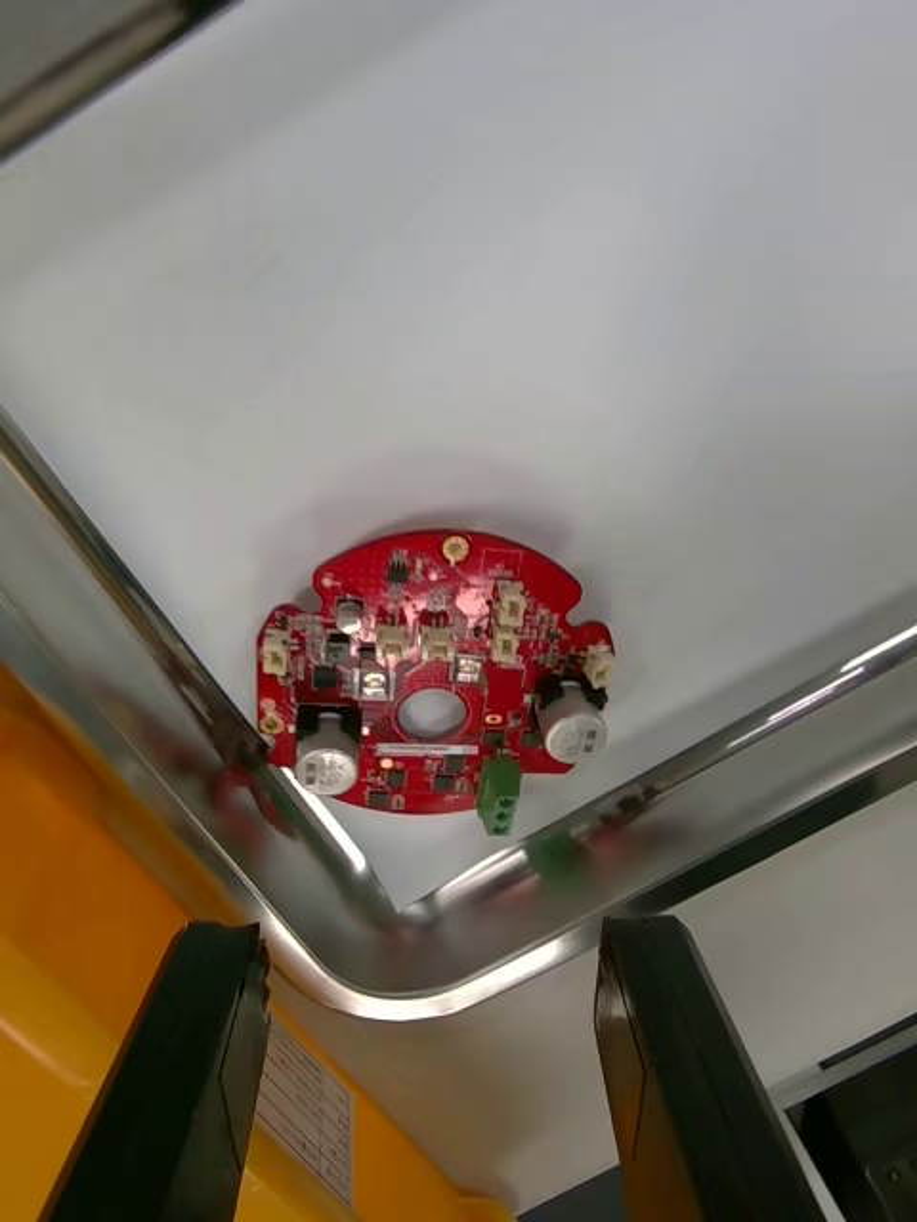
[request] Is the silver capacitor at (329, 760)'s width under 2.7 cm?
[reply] Yep.
